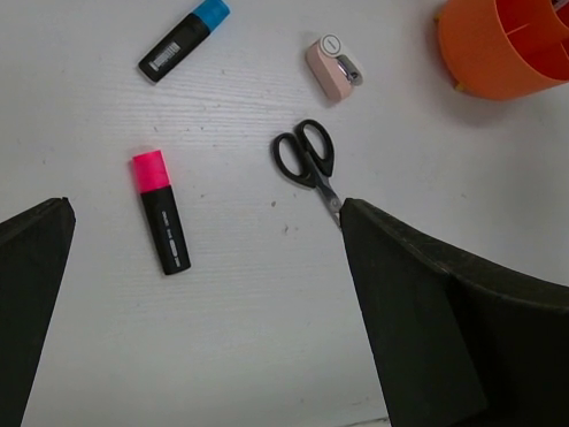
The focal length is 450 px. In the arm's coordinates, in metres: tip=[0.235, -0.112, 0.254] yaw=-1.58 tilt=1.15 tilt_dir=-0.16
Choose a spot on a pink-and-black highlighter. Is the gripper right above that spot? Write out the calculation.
Pink-and-black highlighter: pixel (161, 227)
Spot straight below the gripper: (123, 242)
Gap right in the picture ≈ 0.029 m
Gap up in the picture ≈ 0.011 m
Picture right, in the arm's axes = (cos(yaw), sin(yaw)) = (cos(-1.58), sin(-1.58)) = (-0.009, -1.000)
Picture up, in the arm's axes = (-sin(yaw), cos(yaw)) = (1.000, -0.009)
Move = gap right × picture right + gap up × picture up = 0.029 × (-0.009, -1.000) + 0.011 × (1.000, -0.009) = (0.011, -0.029) m
New position = tip + move = (0.235, -0.112) + (0.011, -0.029) = (0.246, -0.141) m
Length of the move = √(0.011² + (-0.029)²) = 0.031 m
Lined up (within 0.02 m)? 0.031 ≥ 0.02, so no
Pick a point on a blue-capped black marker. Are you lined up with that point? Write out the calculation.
Blue-capped black marker: pixel (184, 39)
Spot straight below the gripper: (123, 242)
Gap right in the picture ≈ 0.044 m
Gap up in the picture ≈ 0.181 m
Picture right, in the arm's axes = (cos(yaw), sin(yaw)) = (cos(-1.58), sin(-1.58)) = (-0.009, -1.000)
Picture up, in the arm's axes = (-sin(yaw), cos(yaw)) = (1.000, -0.009)
Move = gap right × picture right + gap up × picture up = 0.044 × (-0.009, -1.000) + 0.181 × (1.000, -0.009) = (0.181, -0.046) m
New position = tip + move = (0.235, -0.112) + (0.181, -0.046) = (0.416, -0.158) m
Length of the move = √(0.181² + (-0.046)²) = 0.187 m
Lined up (within 0.02 m)? 0.187 ≥ 0.02, so no
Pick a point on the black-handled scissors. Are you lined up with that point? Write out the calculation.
Black-handled scissors: pixel (307, 158)
Spot straight below the gripper: (123, 242)
Gap right in the picture ≈ 0.172 m
Gap up in the picture ≈ 0.082 m
Picture right, in the arm's axes = (cos(yaw), sin(yaw)) = (cos(-1.58), sin(-1.58)) = (-0.009, -1.000)
Picture up, in the arm's axes = (-sin(yaw), cos(yaw)) = (1.000, -0.009)
Move = gap right × picture right + gap up × picture up = 0.172 × (-0.009, -1.000) + 0.082 × (1.000, -0.009) = (0.080, -0.173) m
New position = tip + move = (0.235, -0.112) + (0.080, -0.173) = (0.315, -0.285) m
Length of the move = √(0.080² + (-0.173)²) = 0.191 m
Lined up (within 0.02 m)? 0.191 ≥ 0.02, so no
